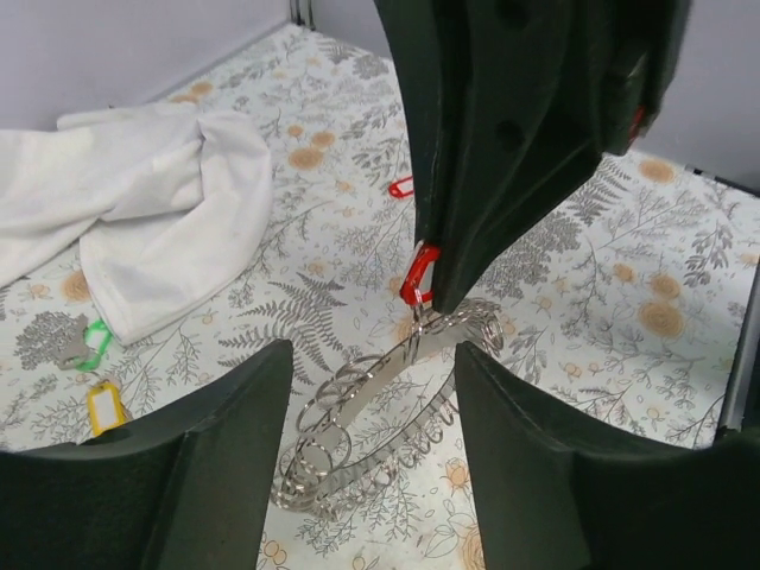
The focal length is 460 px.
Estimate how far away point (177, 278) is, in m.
0.416
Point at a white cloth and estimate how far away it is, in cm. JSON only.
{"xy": [159, 187], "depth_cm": 44.1}
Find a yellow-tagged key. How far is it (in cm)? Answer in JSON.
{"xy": [103, 403], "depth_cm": 35.5}
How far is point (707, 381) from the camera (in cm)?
38.2
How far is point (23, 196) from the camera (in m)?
0.458
